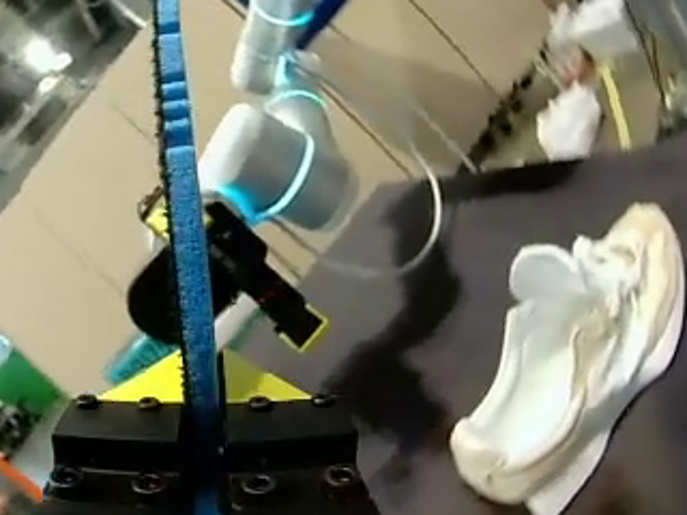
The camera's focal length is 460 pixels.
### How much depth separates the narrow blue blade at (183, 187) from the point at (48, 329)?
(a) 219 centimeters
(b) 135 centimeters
a

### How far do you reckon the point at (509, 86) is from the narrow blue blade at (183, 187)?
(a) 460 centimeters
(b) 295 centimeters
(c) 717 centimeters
b

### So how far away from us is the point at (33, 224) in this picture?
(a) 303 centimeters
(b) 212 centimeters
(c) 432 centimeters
b

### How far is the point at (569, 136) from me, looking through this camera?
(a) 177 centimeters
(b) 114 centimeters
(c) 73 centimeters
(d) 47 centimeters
a

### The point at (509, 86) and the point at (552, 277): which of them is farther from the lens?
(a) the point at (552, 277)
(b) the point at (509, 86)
b

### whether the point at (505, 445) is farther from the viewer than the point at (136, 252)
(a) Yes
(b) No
b

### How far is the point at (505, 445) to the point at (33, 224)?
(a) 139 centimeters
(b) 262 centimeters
b

